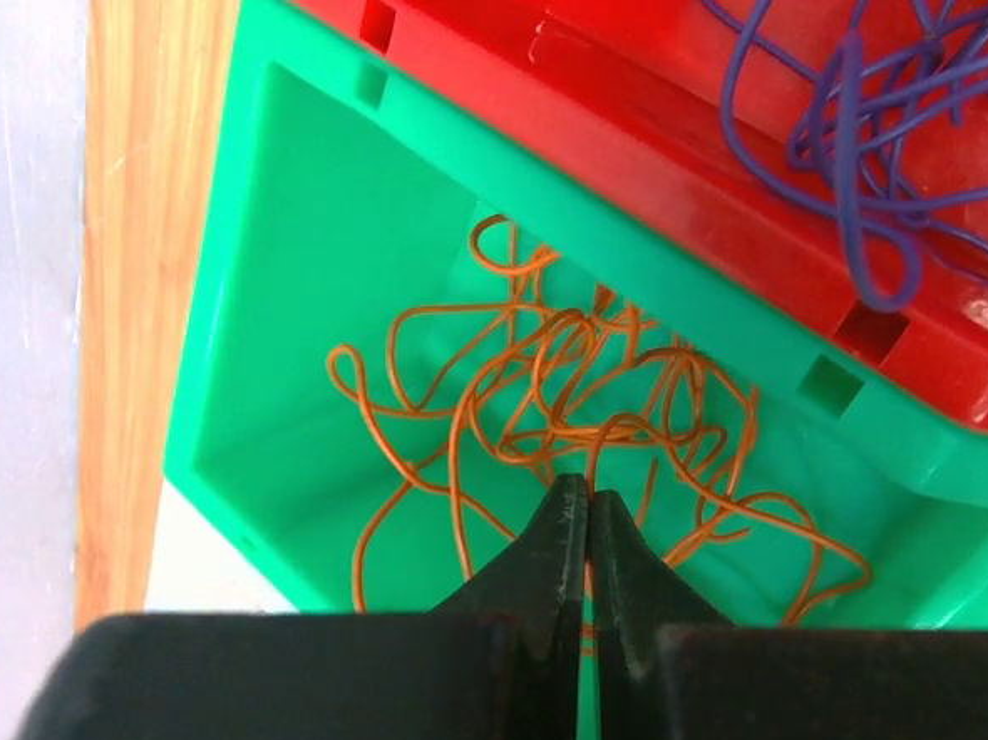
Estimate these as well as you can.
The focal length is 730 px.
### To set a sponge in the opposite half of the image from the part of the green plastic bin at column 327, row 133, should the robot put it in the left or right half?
Right.

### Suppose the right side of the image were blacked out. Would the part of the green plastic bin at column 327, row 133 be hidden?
No.

